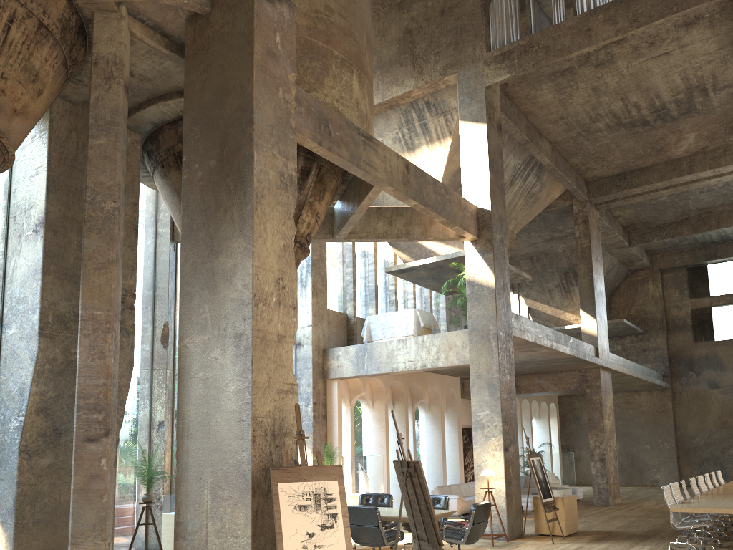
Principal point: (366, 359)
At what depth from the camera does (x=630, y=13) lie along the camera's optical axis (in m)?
11.0

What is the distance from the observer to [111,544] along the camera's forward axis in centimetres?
620

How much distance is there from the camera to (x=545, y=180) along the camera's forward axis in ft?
57.8

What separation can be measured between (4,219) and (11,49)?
102ft

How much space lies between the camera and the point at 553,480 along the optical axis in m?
44.0

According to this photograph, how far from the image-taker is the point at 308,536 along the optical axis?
542cm

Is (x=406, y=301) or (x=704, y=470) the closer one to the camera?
(x=406, y=301)

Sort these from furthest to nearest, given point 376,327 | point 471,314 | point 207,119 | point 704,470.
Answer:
point 704,470, point 376,327, point 471,314, point 207,119

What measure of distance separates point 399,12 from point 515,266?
12.3 meters

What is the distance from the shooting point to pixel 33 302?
7.91 metres

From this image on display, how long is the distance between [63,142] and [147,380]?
2957 centimetres

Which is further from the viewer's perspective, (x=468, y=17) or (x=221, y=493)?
(x=468, y=17)

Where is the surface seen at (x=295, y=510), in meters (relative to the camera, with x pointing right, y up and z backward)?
(-0.61, -1.30, -5.45)

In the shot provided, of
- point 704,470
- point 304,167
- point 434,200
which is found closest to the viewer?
point 304,167

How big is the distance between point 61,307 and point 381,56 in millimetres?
9711

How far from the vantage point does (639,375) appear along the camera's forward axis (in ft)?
68.7

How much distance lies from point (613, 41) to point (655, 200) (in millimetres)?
9119

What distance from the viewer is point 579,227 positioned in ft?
60.9

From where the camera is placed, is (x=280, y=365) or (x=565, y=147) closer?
(x=280, y=365)

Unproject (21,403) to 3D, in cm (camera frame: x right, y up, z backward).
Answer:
(-430, -54, -783)

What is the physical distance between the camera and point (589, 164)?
17.4 meters

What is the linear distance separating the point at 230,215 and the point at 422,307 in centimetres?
1331

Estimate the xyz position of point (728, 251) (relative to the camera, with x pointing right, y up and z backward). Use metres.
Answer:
(14.01, 4.22, -24.36)
